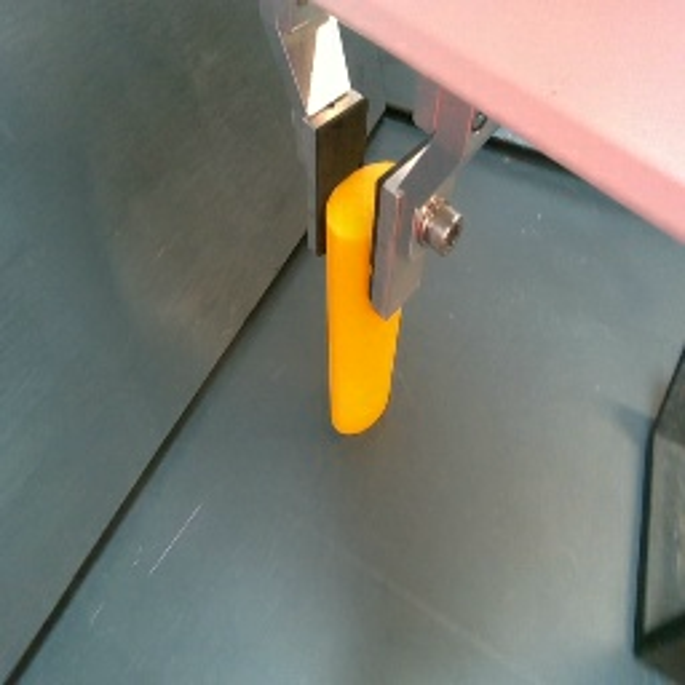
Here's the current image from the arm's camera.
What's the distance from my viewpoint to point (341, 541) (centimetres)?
18.6 centimetres.
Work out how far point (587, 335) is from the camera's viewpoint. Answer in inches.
9.1 inches.
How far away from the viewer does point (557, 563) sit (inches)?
6.9 inches.
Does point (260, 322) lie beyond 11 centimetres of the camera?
Yes.
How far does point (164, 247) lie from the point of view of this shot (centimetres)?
21.4 centimetres.
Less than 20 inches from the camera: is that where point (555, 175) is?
Yes.
